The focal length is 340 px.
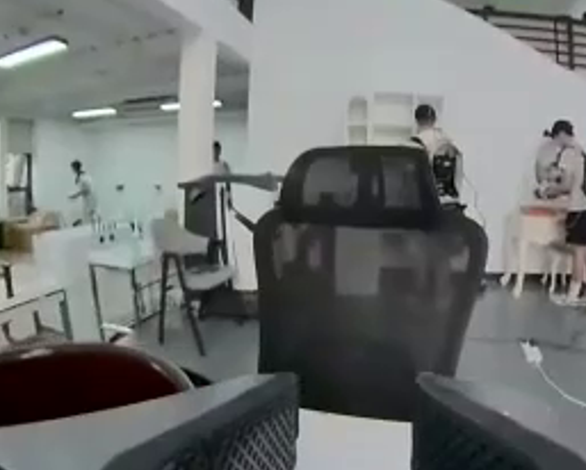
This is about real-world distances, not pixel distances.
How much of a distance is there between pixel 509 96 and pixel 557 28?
2.665 m

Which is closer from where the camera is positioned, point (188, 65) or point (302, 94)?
point (188, 65)

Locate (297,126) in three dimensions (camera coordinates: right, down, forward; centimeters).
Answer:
(3.0, -114.8, 357.9)

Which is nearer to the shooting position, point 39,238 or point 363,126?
point 363,126

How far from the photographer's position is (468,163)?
308.7cm

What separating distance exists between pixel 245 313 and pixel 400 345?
2.003 m

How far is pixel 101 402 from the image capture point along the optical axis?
252mm

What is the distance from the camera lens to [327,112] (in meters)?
3.450

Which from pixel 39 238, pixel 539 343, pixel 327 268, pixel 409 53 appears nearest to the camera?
pixel 327 268

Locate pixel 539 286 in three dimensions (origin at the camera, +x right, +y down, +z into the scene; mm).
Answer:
(2460, 569, 2950)

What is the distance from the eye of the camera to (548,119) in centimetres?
279.0

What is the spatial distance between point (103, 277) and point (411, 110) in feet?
12.980

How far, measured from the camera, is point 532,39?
12.905 feet

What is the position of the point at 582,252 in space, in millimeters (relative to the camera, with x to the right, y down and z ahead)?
(2631, 207, 2508)

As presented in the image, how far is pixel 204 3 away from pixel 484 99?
2856 millimetres

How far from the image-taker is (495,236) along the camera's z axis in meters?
3.129

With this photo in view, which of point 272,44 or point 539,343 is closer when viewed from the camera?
point 539,343

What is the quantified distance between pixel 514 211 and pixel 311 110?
7.766 ft

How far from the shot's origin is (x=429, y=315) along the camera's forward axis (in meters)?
0.641

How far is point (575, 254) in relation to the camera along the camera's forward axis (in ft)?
8.467

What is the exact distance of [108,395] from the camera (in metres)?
0.252

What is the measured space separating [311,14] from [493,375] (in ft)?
12.355

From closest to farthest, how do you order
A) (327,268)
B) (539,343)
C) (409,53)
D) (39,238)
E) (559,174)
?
(327,268) < (539,343) < (559,174) < (409,53) < (39,238)
